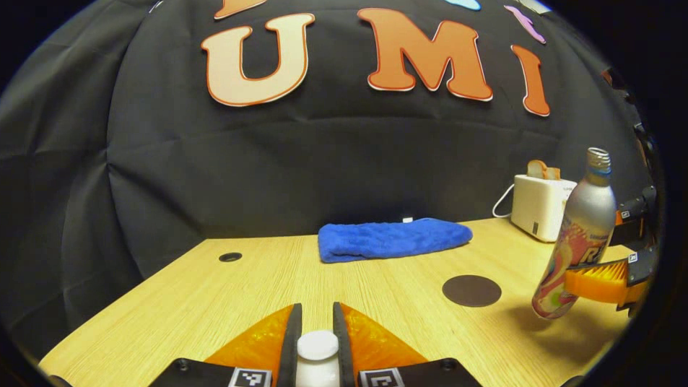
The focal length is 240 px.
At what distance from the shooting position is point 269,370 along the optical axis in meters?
0.062

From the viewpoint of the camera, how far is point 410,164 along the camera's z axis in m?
0.562

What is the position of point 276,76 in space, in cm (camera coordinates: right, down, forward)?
(-15.4, -33.6, 48.9)

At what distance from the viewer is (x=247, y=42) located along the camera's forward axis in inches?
17.90

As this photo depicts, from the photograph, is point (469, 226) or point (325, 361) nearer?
point (325, 361)

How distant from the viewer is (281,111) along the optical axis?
0.514 meters

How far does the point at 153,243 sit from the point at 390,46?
895mm

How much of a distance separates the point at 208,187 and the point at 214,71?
365 millimetres

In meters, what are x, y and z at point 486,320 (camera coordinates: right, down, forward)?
(0.180, 0.164, 0.198)

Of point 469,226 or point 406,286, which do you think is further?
point 469,226

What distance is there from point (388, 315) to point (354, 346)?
7.50 inches

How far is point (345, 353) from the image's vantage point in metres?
0.079

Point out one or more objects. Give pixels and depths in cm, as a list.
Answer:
- coaster (471, 290): 27.1 cm
- lid (318, 345): 8.7 cm

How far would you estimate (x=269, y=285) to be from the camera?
33.9 cm

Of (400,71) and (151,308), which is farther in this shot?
(400,71)

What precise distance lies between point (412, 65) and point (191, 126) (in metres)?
0.584

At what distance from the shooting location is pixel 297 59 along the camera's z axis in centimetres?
47.8

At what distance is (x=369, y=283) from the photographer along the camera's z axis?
338mm
